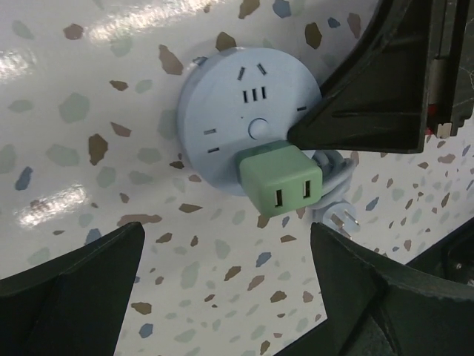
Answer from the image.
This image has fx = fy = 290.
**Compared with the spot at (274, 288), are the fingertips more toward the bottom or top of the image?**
top

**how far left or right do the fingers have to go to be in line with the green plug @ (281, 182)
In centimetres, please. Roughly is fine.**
right: 3

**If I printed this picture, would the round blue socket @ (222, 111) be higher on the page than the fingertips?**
yes

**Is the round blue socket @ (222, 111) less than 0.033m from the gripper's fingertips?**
no

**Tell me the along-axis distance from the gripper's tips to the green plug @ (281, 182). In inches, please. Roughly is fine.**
1

